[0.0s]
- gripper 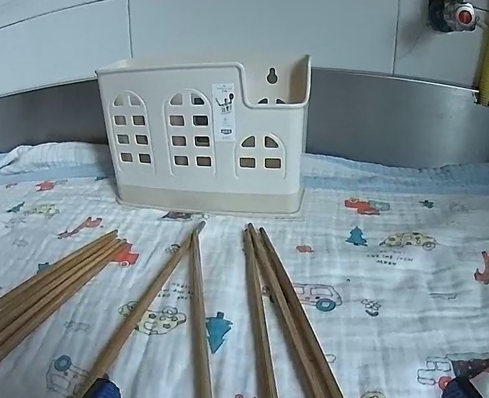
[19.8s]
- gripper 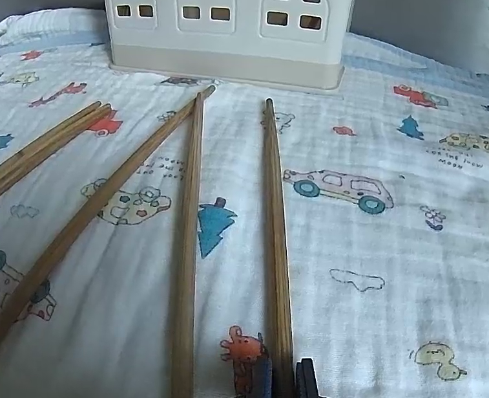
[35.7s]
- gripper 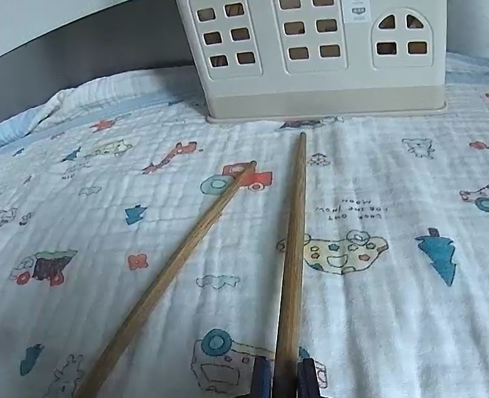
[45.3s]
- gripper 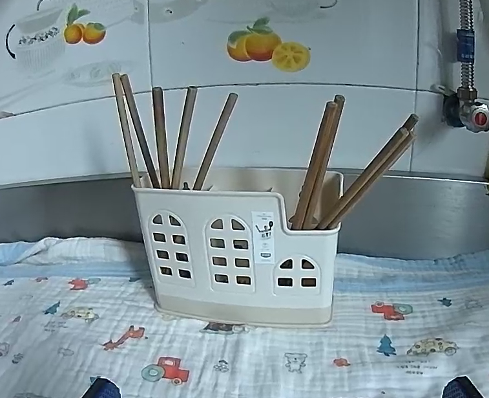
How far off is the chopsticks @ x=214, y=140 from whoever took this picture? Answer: approx. 13 in
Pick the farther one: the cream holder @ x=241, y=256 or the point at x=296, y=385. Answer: the cream holder @ x=241, y=256
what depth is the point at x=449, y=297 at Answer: approx. 16 in
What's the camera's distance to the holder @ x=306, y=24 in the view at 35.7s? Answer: approx. 10 in
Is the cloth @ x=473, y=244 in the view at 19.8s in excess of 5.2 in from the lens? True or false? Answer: true
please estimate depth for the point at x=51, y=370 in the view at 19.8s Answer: approx. 5 in
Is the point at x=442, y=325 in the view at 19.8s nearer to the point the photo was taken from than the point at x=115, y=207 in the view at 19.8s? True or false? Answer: true
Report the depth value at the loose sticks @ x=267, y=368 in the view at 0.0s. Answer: approx. 8 in
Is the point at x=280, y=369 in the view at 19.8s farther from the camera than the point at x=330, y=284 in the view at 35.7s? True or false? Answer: false
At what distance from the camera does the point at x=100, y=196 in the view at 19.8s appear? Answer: approx. 7 in
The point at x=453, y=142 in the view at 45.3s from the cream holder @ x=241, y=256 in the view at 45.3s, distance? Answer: approx. 13 in
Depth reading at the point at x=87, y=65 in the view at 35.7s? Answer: approx. 17 in
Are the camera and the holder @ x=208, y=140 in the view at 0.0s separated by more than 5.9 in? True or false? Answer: true
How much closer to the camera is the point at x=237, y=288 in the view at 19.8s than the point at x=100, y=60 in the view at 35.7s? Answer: 11 in
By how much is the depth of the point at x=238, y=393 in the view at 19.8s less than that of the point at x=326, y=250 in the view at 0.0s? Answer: 8 in
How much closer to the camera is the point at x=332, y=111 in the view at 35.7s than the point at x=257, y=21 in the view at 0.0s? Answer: 7 in
